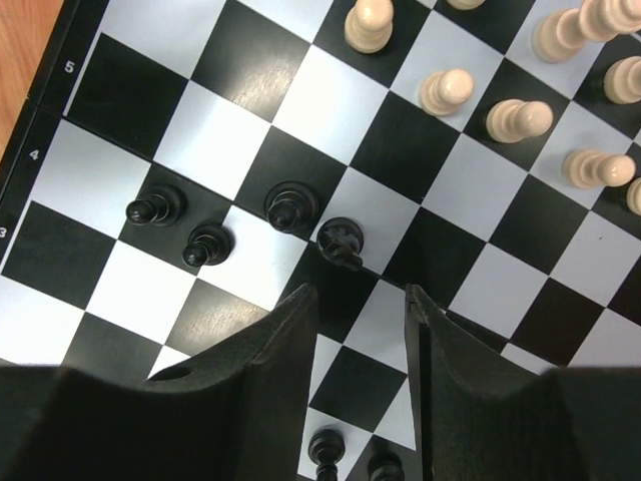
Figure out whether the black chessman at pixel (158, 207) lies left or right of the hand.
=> left
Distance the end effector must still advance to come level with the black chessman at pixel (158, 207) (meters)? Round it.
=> around 0.02 meters
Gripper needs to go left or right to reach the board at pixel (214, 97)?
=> left
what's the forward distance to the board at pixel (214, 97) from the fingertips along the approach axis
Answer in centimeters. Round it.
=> around 5 centimeters
